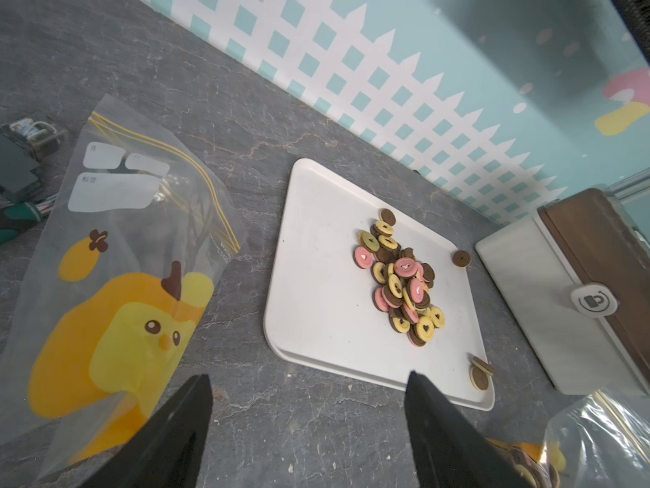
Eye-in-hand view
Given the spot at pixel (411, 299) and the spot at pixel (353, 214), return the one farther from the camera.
Farther: the spot at pixel (353, 214)
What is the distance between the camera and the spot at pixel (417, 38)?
Looks like 45.4 cm.
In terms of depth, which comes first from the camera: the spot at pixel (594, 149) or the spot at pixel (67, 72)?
The spot at pixel (67, 72) is nearer.
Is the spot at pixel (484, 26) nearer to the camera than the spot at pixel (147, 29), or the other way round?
It looks like the spot at pixel (147, 29) is nearer.
